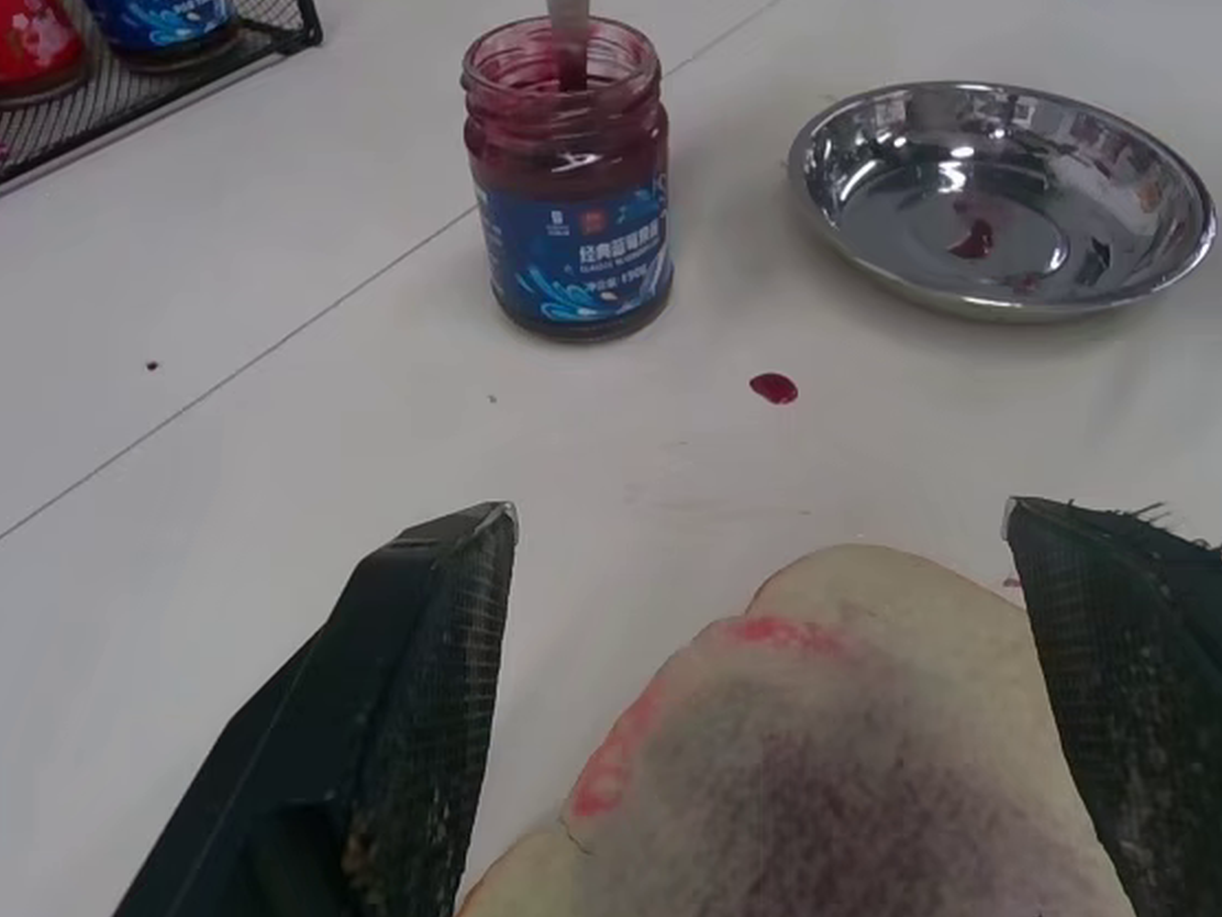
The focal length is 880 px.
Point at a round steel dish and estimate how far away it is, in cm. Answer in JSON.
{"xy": [1067, 159], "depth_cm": 32.5}
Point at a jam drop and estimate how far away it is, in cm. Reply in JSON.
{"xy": [774, 388], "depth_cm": 26.4}
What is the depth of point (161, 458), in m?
0.25
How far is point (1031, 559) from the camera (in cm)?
10.2
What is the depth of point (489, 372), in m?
0.27
